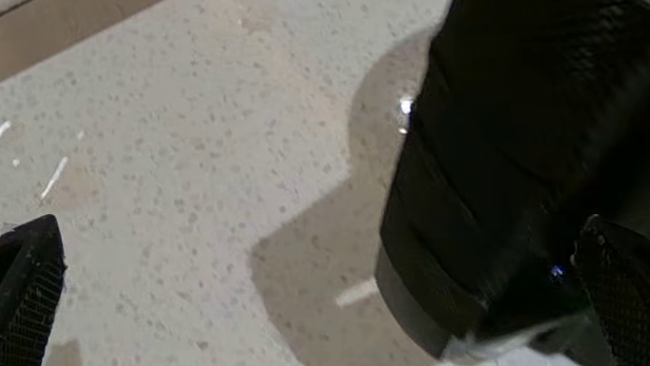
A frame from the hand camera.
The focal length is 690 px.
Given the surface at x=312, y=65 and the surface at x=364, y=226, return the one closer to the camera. the surface at x=364, y=226
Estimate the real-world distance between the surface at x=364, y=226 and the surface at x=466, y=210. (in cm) 13.7 cm
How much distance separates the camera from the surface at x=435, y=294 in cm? 14.7 cm
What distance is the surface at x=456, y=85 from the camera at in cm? 11.4 cm
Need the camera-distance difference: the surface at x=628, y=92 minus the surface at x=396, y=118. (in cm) -19.7 cm
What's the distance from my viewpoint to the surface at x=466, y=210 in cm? 12.5 cm
